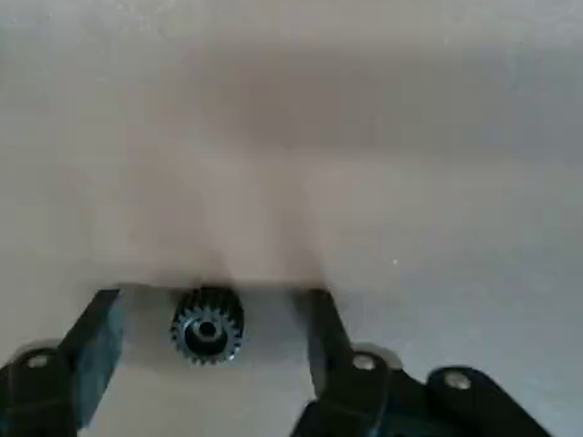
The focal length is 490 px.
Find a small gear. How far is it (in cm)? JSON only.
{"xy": [209, 316], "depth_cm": 14.4}
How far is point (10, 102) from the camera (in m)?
0.15
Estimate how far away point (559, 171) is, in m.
0.14
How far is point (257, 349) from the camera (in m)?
0.16
